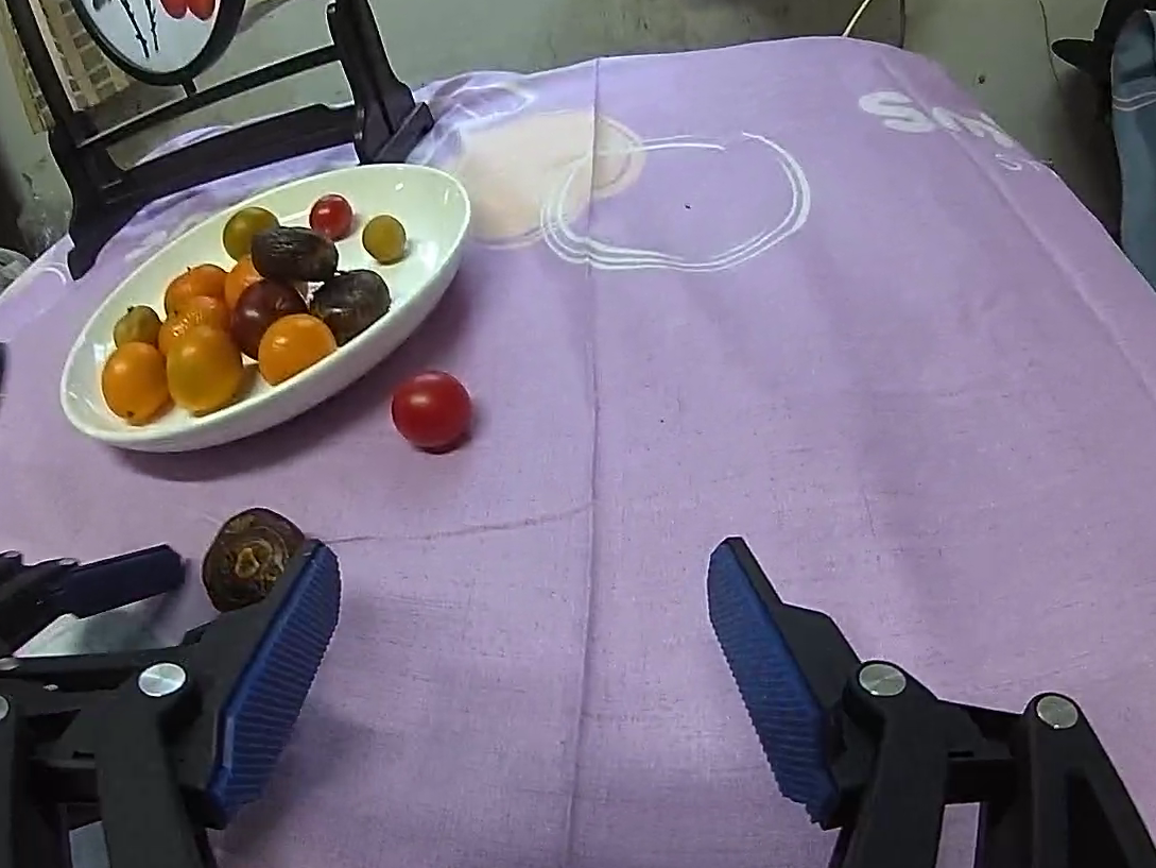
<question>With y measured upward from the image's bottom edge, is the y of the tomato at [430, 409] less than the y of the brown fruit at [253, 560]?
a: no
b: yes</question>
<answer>a</answer>
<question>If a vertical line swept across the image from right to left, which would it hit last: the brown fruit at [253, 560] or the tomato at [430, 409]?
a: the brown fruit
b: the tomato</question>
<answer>a</answer>
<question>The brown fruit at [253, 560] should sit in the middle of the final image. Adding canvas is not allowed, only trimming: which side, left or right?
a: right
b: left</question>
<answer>a</answer>
